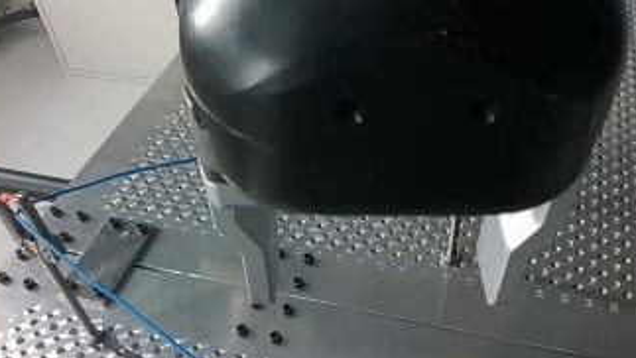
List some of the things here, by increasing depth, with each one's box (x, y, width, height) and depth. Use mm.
- metal post: [16, 193, 90, 149]; 384 mm
- metal post: [443, 216, 20, 50]; 544 mm

